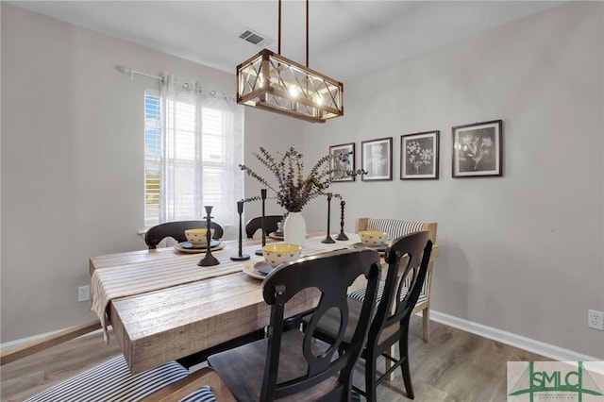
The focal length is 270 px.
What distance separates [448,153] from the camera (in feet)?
8.29

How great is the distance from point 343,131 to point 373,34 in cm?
119

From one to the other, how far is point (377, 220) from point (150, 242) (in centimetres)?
197

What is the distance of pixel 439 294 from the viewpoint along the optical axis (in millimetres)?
2578

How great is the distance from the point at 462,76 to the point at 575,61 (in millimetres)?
720

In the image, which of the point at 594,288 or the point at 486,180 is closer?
the point at 594,288

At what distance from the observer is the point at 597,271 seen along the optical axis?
184cm

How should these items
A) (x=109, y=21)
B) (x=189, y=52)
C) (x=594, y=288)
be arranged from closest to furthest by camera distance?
(x=594, y=288) → (x=109, y=21) → (x=189, y=52)

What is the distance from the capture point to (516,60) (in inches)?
84.9

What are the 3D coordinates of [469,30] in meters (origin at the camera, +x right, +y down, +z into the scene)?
(1.42, -1.44, 2.33)

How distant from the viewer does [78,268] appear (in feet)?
7.49

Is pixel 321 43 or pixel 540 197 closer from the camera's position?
pixel 540 197

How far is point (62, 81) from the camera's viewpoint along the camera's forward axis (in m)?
2.19

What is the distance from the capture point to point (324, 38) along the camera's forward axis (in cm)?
245

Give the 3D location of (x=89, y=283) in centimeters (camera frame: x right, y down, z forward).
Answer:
(-181, 70, 233)

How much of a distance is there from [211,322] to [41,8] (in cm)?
273

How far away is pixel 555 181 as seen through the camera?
199cm

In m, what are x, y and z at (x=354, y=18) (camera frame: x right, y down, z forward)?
(0.41, -1.44, 2.17)

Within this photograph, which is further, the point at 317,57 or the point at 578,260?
the point at 317,57

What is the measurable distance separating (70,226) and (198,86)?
1737 mm

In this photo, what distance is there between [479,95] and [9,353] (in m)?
3.21

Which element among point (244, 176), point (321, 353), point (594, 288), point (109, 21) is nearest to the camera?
point (321, 353)

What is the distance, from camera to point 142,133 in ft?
8.44
